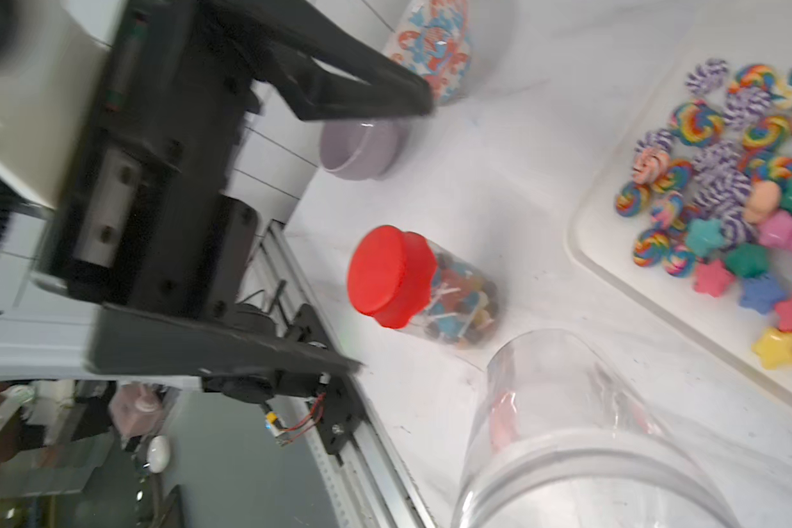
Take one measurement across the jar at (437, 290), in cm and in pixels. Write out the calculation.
Physical span ≈ 13.3 cm
Edges: (350, 265), (498, 309)
Span in the image = √((498 - 350)² + (309 - 265)²) = 154 px
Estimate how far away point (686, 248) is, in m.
0.299
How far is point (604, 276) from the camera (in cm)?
33.5
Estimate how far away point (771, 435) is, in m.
0.256
